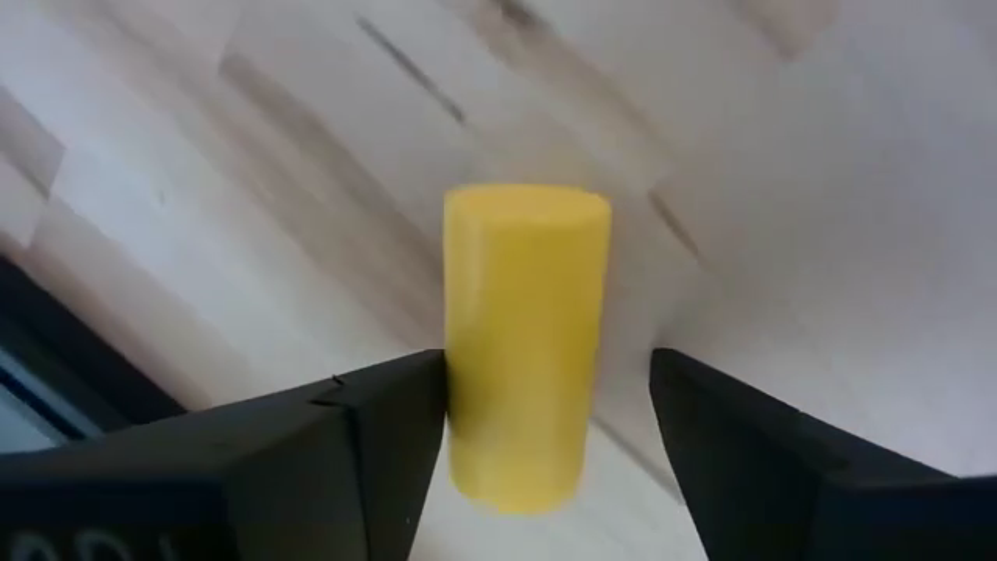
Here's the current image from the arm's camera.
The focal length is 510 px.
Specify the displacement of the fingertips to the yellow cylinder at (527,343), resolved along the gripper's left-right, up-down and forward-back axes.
left 6 mm, up 13 mm, back 12 mm
